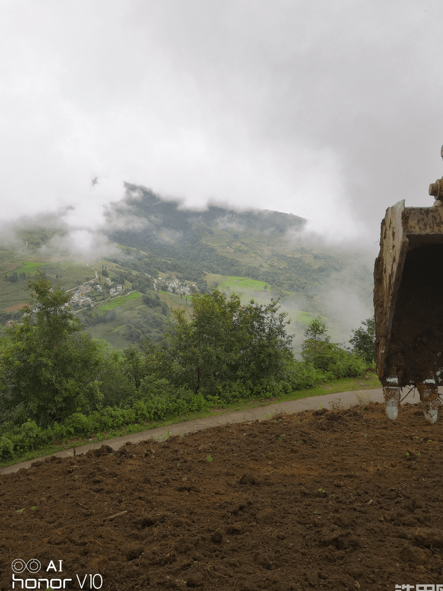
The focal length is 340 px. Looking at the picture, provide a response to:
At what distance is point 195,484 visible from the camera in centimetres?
402

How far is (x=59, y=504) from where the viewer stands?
3.82 meters

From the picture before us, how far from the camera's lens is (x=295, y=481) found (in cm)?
382

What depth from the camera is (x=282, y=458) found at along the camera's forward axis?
4.63 metres

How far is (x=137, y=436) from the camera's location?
7.97 m

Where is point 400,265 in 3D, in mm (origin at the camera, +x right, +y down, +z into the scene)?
(1075, -176, 2035)

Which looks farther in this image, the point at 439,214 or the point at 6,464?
the point at 6,464

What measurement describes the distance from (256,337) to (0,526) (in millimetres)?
8630

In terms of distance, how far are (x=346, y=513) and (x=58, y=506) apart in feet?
10.0

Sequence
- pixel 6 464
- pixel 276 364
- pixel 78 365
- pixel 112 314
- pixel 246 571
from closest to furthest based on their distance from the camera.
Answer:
pixel 246 571 → pixel 6 464 → pixel 78 365 → pixel 276 364 → pixel 112 314

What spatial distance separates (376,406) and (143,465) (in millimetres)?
4789

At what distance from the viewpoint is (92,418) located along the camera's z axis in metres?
8.27

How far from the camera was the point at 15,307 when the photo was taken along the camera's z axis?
187ft

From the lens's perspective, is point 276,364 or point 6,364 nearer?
point 6,364

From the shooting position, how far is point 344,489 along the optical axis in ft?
11.4

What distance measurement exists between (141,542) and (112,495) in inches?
46.2

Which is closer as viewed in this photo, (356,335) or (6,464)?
(6,464)

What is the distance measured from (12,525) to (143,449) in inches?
89.2

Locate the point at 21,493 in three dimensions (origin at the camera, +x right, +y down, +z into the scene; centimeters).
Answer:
(-255, 252, 434)

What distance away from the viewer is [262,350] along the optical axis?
10970 mm

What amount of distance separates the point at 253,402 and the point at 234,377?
1.11 metres

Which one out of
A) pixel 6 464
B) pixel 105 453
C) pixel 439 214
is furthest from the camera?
pixel 6 464

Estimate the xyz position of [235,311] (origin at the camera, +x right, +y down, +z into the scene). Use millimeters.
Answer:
(472, 566, 11661)
